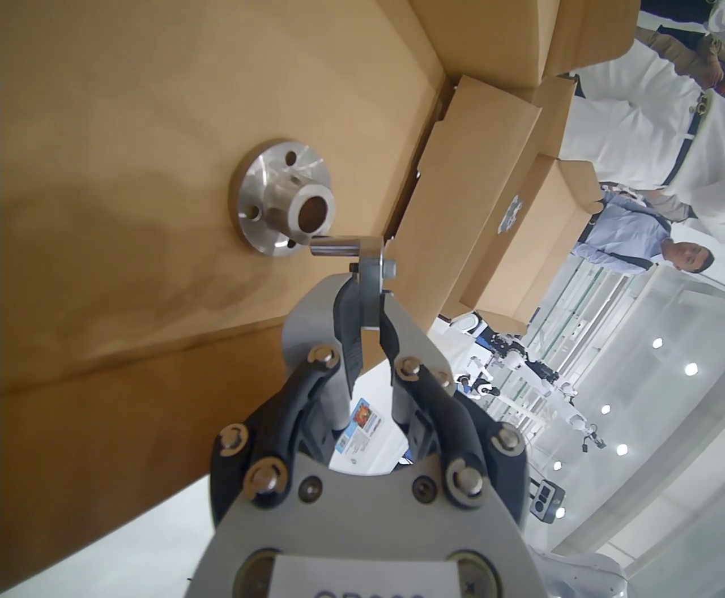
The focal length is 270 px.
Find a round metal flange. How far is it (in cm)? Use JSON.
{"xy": [285, 204], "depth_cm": 11.8}
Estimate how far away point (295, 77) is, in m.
0.111
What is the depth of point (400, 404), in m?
0.090
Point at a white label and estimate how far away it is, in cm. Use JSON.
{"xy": [295, 576], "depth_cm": 4.6}
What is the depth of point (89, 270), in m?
0.086
